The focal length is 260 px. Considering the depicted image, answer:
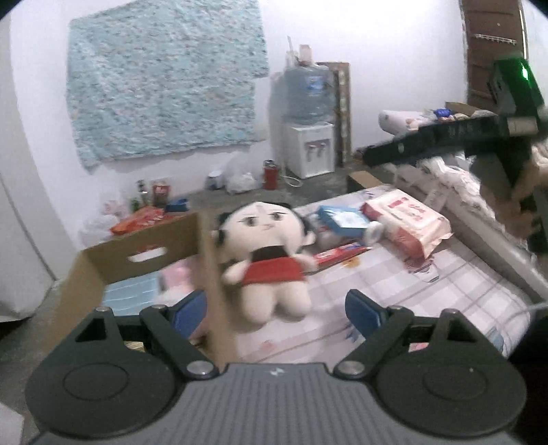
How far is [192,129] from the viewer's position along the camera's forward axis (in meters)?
1.503

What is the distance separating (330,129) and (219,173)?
84.3 centimetres

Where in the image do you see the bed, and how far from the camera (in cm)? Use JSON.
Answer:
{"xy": [445, 294], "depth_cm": 35.0}

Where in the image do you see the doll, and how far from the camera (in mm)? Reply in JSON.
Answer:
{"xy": [267, 259], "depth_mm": 363}

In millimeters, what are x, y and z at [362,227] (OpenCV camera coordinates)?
(161, -8, 450)

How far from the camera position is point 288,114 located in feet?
5.266

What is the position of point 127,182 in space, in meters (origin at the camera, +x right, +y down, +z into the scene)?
(-1.068, -0.348, 1.575)

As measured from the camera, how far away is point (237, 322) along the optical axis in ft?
1.171

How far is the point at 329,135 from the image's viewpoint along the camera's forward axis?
161.3 centimetres

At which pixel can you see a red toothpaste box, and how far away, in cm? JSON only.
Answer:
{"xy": [338, 255], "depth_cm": 43.9}

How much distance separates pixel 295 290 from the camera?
34.3 centimetres

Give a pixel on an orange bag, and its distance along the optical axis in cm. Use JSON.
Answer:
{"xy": [138, 220], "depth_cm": 136.7}

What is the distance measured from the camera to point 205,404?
45 mm

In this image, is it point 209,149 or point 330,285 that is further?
point 209,149

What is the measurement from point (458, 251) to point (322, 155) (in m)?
1.386

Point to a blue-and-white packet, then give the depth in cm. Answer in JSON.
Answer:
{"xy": [344, 219], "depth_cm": 46.4}

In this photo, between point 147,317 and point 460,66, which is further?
point 460,66

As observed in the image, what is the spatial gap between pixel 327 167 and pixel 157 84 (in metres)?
1.315

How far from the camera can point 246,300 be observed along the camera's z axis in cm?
33.7

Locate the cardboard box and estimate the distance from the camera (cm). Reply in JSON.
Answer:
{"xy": [144, 239], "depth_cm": 42.1}

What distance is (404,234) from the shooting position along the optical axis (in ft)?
1.453

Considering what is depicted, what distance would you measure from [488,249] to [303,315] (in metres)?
0.421

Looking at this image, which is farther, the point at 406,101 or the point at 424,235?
the point at 406,101
